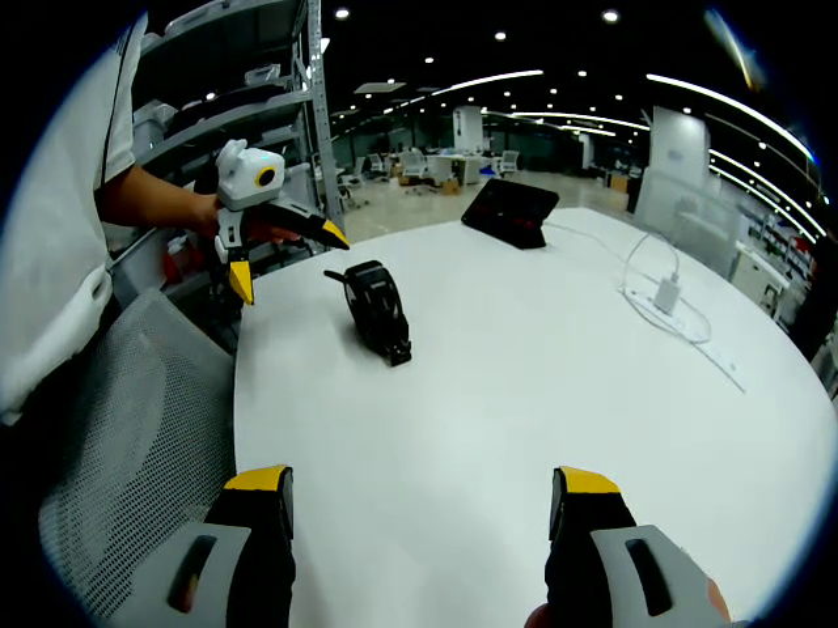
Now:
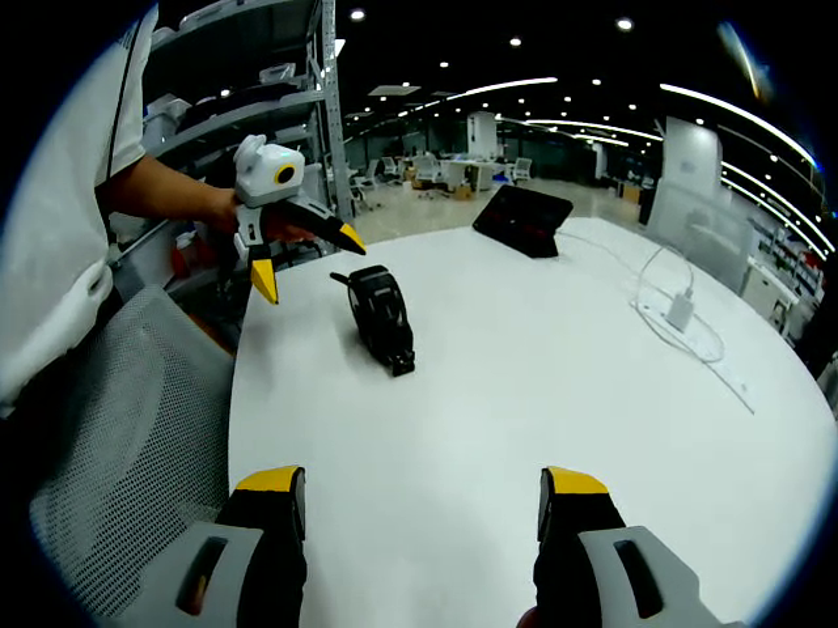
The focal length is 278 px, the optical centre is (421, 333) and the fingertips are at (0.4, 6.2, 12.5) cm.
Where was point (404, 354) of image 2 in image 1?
[401, 345]
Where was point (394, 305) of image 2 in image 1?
[390, 297]
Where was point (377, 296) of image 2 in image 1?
[374, 289]
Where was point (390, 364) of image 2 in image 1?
[388, 354]
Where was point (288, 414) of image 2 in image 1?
[292, 408]
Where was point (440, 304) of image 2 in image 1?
[434, 297]
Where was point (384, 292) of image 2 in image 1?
[379, 285]
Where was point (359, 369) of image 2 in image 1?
[357, 361]
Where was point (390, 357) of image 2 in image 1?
[388, 348]
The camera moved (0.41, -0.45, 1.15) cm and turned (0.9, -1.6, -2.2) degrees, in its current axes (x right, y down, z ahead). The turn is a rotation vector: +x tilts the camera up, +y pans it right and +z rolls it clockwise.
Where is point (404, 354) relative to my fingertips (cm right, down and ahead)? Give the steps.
In image 1: (401, 345)
Lens distortion: small
Without the rotation = (401, 345) rotated by (-0.9, 1.6, 2.2) degrees = (408, 349)
Parallax in y = 349 − 354 = -5 px, too small to triangulate
Depth ≈ 27.5 cm
Right of the camera = (x − centre x) × depth ÷ focal length = (404 − 421) × 27.5 ÷ 278 = -1.7 cm
Down from the camera = (y − centre y) × depth ÷ focal length = (354 − 333) × 27.5 ÷ 278 = 2.1 cm
Offset = (right, down, depth) − fingertips = (-1.7, 2.1, 27.5) − (0.4, 6.2, 12.5) = (-2.1, -4.1, 15.0) cm
Between the fingers? no
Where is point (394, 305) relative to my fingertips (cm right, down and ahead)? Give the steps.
In image 1: (390, 297)
Lens distortion: small
Without the rotation = (390, 297) rotated by (-0.9, 1.6, 2.2) degrees = (399, 301)
Parallax in x = 399 − 394 = 5 px, too small to triangulate
Depth ≈ 26.8 cm
Right of the camera = (x − centre x) × depth ÷ focal length = (394 − 421) × 26.8 ÷ 278 = -2.6 cm
Down from the camera = (y − centre y) × depth ÷ focal length = (305 − 333) × 26.8 ÷ 278 = -2.7 cm
Offset = (right, down, depth) − fingertips = (-2.6, -2.7, 26.8) − (0.4, 6.2, 12.5) = (-3.0, -8.9, 14.3) cm
Between the fingers? no
